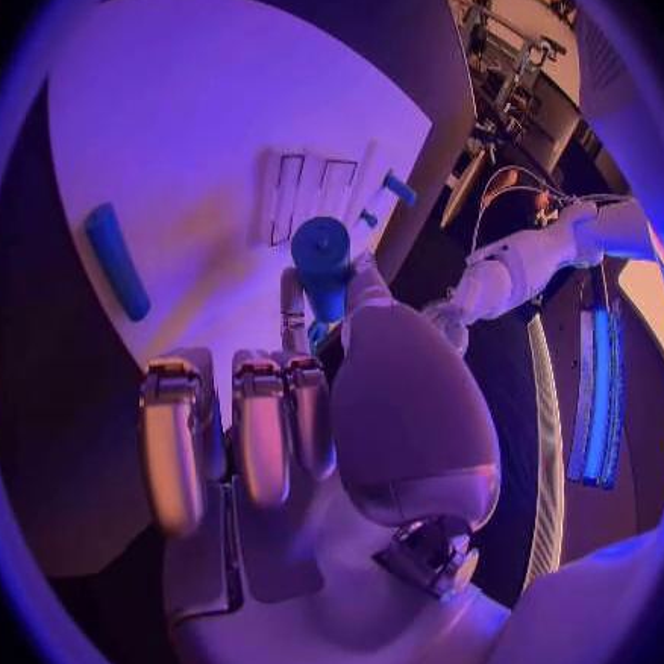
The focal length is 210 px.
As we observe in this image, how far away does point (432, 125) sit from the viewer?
0.230 meters

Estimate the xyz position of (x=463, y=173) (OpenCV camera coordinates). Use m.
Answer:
(0.996, -0.968, 1.176)

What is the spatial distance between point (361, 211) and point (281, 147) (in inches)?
5.56

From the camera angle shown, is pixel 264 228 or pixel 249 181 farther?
pixel 264 228

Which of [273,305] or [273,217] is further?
[273,305]

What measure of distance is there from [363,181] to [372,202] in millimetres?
47

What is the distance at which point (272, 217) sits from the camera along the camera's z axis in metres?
0.126

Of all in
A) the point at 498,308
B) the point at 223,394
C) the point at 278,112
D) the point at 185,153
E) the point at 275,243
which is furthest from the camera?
the point at 498,308

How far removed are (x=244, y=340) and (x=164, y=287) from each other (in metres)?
0.109

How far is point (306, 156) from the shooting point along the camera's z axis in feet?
0.370

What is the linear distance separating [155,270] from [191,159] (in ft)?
0.174

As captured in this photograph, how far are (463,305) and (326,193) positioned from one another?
30.2 centimetres

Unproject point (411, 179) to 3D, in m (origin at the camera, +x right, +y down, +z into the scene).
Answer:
(0.138, -0.213, 0.301)

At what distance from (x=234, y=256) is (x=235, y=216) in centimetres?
2.6

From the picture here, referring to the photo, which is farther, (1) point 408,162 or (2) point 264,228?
(1) point 408,162

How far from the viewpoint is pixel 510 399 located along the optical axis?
4.391ft

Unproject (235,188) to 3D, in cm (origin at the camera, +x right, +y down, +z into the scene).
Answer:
(-5.8, -6.9, 10.3)

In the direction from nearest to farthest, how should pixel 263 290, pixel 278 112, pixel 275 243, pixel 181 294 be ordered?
pixel 278 112 → pixel 181 294 → pixel 275 243 → pixel 263 290

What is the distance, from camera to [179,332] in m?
0.126

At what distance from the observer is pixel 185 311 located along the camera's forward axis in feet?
0.401

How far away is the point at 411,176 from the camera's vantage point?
0.290 meters

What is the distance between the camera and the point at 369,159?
0.178 m

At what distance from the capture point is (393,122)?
165 millimetres
